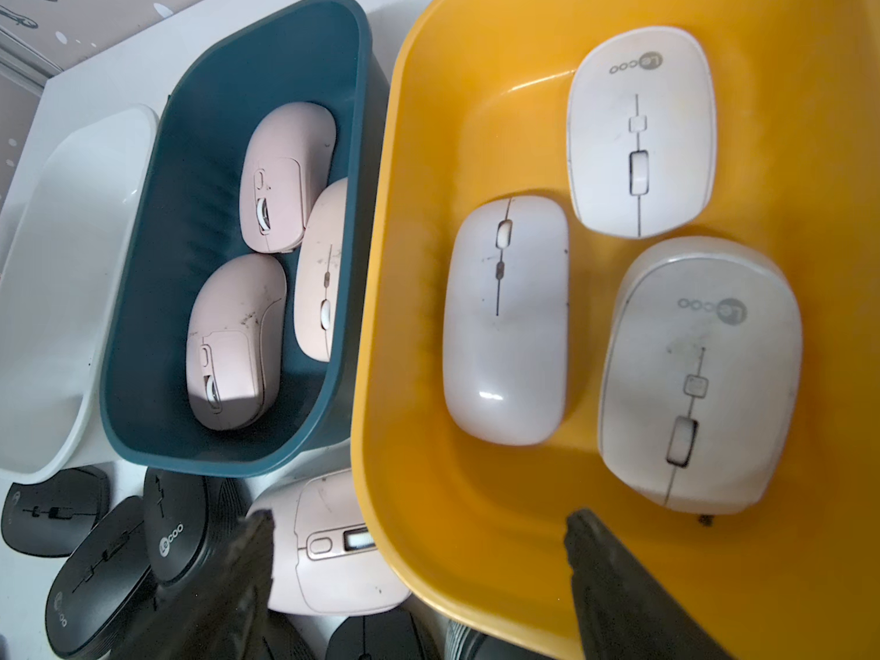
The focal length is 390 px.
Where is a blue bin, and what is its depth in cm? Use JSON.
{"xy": [301, 56], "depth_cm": 25.1}
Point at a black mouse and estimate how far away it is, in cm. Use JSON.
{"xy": [103, 585], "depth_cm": 23.9}
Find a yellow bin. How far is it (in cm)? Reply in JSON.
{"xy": [841, 571], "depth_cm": 10.9}
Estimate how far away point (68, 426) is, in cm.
32.3
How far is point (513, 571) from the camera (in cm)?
13.9
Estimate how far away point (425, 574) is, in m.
0.126
